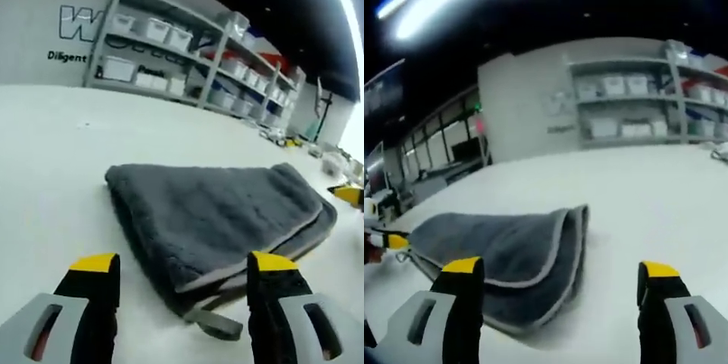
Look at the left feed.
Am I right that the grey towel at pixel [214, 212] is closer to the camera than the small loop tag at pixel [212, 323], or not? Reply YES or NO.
NO
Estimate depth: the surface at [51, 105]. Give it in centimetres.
From the viewpoint of this photo, the surface at [51, 105] is 40.7 centimetres away.
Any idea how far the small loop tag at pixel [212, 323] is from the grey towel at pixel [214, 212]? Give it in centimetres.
The Euclidean distance from the small loop tag at pixel [212, 323] to the grey towel at pixel [214, 212] measures 10.9 centimetres.
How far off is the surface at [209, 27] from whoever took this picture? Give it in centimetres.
Along the camera's viewing axis, the surface at [209, 27] is 197.0 centimetres out.
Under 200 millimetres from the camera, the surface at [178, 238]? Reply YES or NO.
YES
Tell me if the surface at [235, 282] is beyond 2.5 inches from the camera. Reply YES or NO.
YES
